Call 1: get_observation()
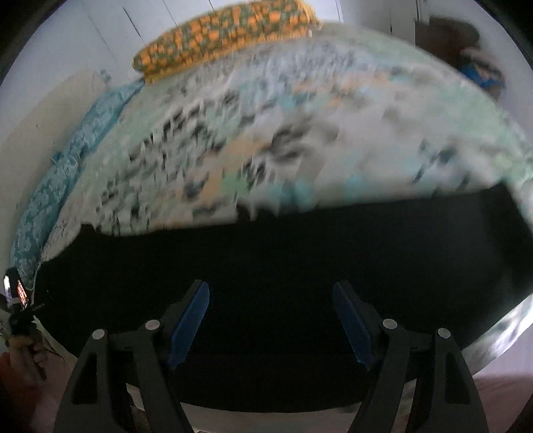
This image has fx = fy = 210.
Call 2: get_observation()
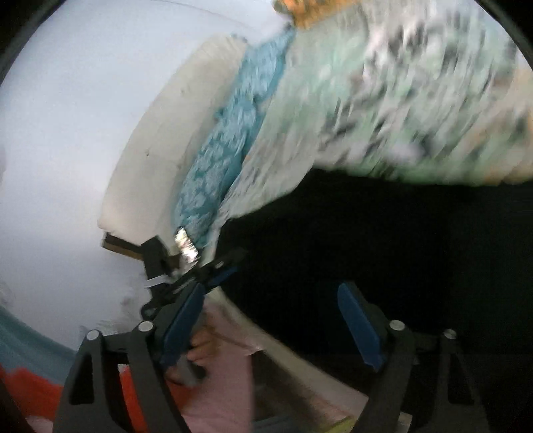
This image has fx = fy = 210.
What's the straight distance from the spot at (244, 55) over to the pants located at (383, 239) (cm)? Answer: ~163.1 cm
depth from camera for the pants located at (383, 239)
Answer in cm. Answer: ~15.7 cm
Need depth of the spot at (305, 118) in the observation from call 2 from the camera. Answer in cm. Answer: ~41.9 cm
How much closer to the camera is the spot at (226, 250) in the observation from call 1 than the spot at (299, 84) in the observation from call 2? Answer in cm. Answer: 32.8 cm
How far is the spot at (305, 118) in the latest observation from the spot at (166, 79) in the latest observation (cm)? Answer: ~112.4 cm
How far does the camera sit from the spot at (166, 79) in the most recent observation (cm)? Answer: ~91.8 cm
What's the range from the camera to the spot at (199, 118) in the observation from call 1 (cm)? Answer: ~38.0 cm
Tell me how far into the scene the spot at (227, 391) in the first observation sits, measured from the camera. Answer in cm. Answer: ~12.3 cm
